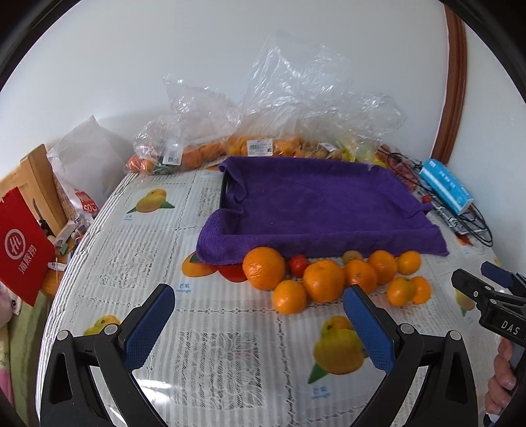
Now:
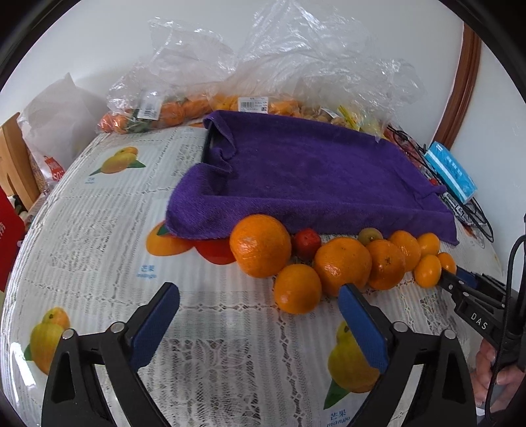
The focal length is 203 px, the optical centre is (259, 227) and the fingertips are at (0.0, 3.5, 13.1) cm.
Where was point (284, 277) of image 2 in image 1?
[278, 289]
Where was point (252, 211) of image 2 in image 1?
[257, 245]
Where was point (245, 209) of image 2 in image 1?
[252, 243]
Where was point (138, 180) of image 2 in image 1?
[170, 219]
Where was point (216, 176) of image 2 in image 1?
[232, 217]
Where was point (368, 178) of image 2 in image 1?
[359, 205]
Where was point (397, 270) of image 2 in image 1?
[366, 283]
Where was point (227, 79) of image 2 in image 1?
[236, 128]
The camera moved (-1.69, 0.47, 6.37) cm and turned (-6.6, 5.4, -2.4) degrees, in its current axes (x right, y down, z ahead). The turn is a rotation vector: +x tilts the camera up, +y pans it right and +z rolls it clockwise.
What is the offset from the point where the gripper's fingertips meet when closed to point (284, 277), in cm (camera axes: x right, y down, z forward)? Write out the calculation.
Match in image 1: (278, 289)
Lens distortion: small
Corrected for the turn = (278, 289) rotated by (6.6, -5.4, 2.4) degrees = (256, 264)
Parallax in x = 256 - 284 = -28 px
Pixels from centre = 256 - 259 = -3 px
Depth = (focal length * move right - pixels from centre * move ahead) / parallax = (203 * (-1.69) - (-3) * 6.37) / (-28) = (-343.07 - (-19.11)) / (-28) = -323.96 / (-28) = 11.6 cm
Right of the camera = (x - centre x) * depth / focal length = (284 - 259) * 11.6 / 203 = 1.4 cm
Down from the camera = (y - centre y) * depth / focal length = (277 - 227) * 11.6 / 203 = 2.9 cm
From the fingertips = (right, down, depth) - fingertips = (1.4, 2.9, 11.6) - (0.0, 3.5, 13.1) = (1.4, -0.6, -1.5) cm
If I closed now, would that point be between the fingertips? yes
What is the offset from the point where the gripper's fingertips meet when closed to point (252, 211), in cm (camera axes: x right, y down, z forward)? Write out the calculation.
Match in image 1: (257, 245)
Lens distortion: small
Corrected for the turn = (257, 245) rotated by (6.6, -5.4, 2.4) degrees = (238, 221)
Parallax in x = 238 - 252 = -14 px
Pixels from centre = 238 - 259 = -21 px
Depth = (focal length * move right - pixels from centre * move ahead) / parallax = (203 * (-1.69) - (-21) * 6.37) / (-14) = (-343.07 - (-133.77)) / (-14) = -209.3 / (-14) = 15.0 cm
Right of the camera = (x - centre x) * depth / focal length = (252 - 259) * 15.0 / 203 = -0.5 cm
Down from the camera = (y - centre y) * depth / focal length = (211 - 227) * 15.0 / 203 = -1.2 cm
From the fingertips = (right, down, depth) - fingertips = (-0.5, -1.2, 15.0) - (0.0, 3.5, 13.1) = (-0.5, -4.7, 1.9) cm
If I closed now, would that point be between the fingertips? no
